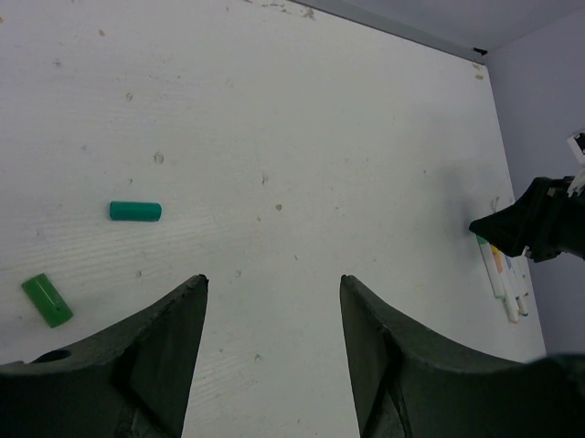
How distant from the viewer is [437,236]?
0.47 meters

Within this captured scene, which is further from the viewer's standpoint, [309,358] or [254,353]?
[309,358]

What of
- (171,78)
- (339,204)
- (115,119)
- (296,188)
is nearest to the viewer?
(115,119)

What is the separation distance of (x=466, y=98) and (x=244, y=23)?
42.0 cm

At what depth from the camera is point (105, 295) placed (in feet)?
0.73

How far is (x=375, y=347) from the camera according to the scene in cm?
9.2

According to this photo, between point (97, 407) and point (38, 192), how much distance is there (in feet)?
0.64

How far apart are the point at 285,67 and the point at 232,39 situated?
0.06 meters

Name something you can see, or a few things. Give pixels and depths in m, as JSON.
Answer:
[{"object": "bright green cap", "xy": [47, 299], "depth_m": 0.197}, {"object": "teal cap", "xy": [135, 211], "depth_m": 0.232}]

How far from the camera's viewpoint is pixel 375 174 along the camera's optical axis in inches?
15.94

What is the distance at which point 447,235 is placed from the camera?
48.3 centimetres

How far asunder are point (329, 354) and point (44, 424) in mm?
297

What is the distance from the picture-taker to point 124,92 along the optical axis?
0.25 m

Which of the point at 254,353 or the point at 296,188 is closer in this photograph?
the point at 254,353

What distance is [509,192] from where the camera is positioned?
0.64 metres

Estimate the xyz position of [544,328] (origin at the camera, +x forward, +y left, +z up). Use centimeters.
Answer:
(67.3, -47.0, -20.5)

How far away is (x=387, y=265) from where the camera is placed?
39.5 centimetres

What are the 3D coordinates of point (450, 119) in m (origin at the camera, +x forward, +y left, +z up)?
(0.535, -0.230, 0.154)
